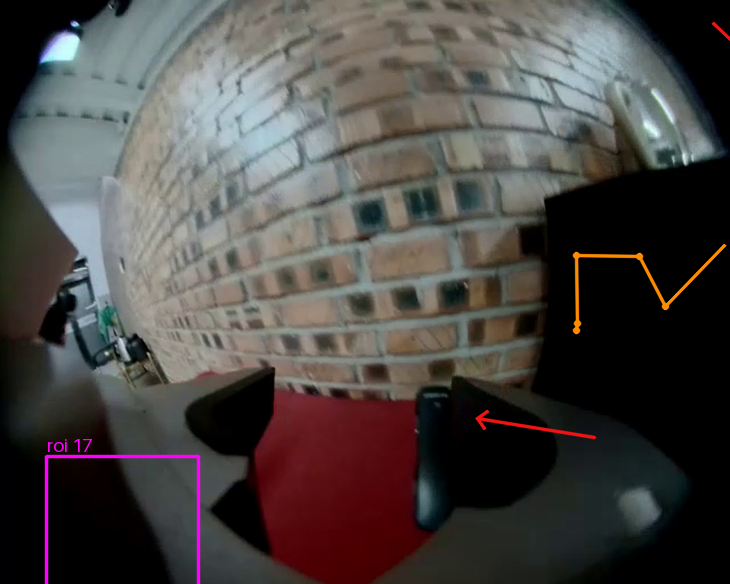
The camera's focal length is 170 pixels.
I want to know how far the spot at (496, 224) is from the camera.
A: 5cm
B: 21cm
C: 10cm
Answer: B
